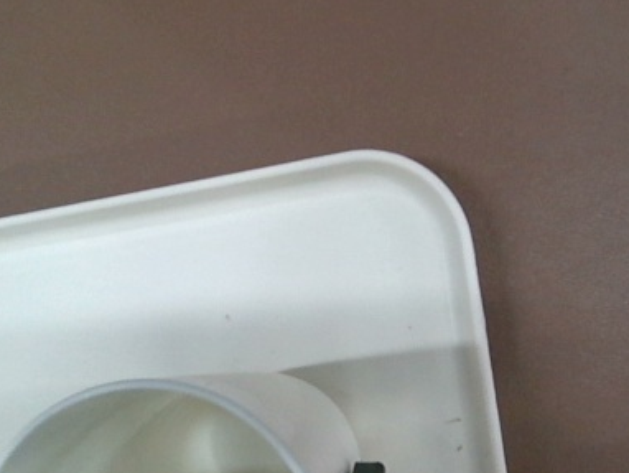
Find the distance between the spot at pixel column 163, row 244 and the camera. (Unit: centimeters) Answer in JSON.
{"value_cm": 22.4}

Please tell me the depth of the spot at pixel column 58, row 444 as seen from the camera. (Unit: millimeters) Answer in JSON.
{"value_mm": 150}

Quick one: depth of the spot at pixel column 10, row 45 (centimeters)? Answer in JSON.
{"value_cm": 25.3}

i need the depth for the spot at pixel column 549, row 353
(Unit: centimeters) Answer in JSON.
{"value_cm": 18.7}

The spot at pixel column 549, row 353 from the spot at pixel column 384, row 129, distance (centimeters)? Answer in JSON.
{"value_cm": 8.8}

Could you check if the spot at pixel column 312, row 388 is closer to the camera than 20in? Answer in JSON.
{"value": true}

